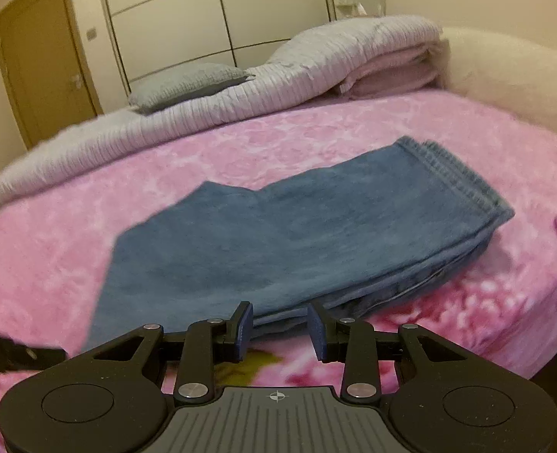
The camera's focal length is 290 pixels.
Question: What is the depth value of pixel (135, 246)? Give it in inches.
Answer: Around 12.0 in.

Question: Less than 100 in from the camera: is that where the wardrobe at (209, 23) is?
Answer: Yes.

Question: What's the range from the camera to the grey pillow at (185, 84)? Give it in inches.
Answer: Roughly 31.8 in.

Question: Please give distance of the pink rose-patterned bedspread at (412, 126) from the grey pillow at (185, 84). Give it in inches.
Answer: I get 27.0 in.

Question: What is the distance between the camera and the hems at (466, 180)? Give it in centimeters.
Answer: It's 26.3 cm away.

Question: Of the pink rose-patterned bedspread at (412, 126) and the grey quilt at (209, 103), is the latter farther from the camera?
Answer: Yes.

